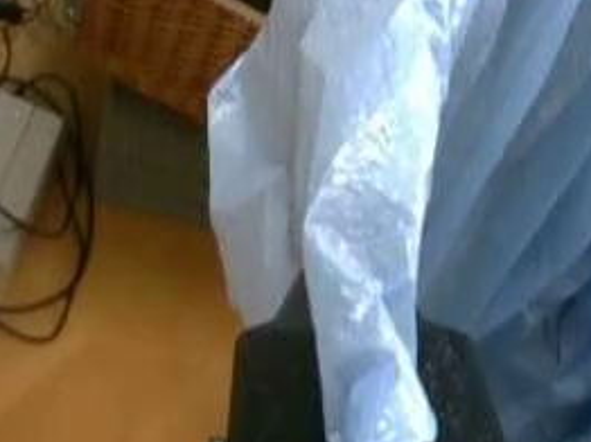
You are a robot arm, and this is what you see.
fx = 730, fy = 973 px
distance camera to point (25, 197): 108.2 centimeters
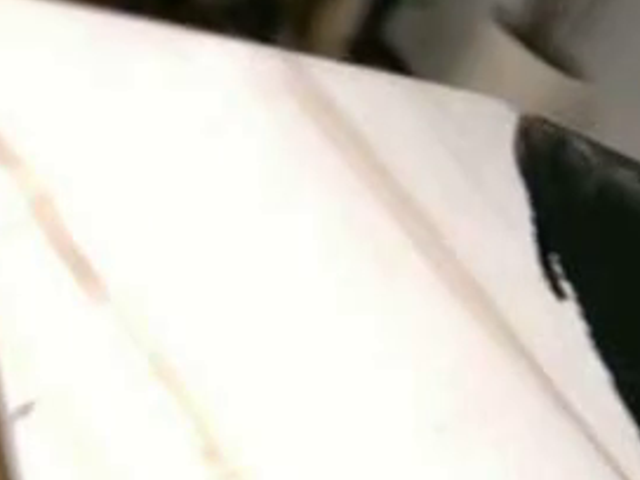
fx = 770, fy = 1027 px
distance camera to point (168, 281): 51.5 centimeters
